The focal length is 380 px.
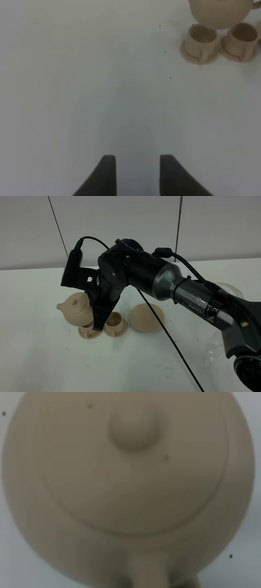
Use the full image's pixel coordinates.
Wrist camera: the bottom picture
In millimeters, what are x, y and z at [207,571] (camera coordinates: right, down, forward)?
(57, 60, 278)

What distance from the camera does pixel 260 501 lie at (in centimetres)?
30.3

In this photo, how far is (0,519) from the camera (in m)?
0.24

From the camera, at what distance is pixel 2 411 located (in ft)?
0.83

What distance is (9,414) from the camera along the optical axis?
0.836ft

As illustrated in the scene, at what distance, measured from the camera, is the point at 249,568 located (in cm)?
29.0

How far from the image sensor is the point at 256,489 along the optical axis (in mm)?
304

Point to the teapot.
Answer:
(128, 470)

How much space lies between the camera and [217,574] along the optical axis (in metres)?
0.28

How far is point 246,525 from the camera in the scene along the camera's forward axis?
0.967ft
